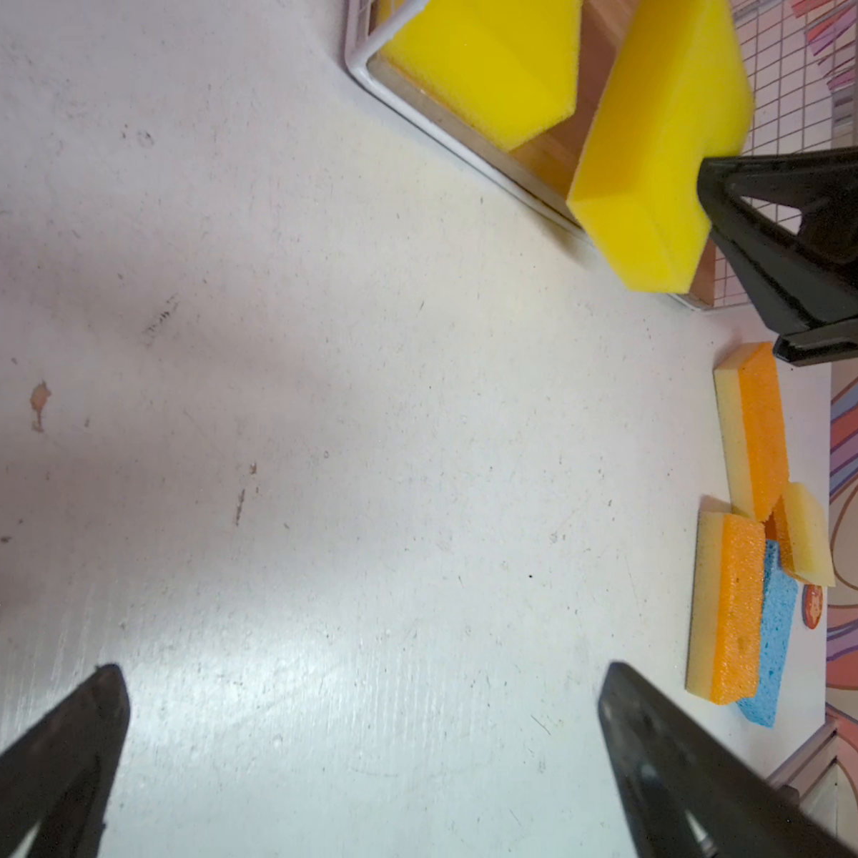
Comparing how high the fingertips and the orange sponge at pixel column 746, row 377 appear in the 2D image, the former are lower.
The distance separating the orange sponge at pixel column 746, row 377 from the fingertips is 39.1 cm.
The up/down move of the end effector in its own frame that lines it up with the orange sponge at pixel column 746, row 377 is 4.3 cm down.
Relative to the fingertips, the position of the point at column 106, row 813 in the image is lower.
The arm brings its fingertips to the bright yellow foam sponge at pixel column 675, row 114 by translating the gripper 12.2 cm to the right, 10.3 cm up and 15.0 cm forward.
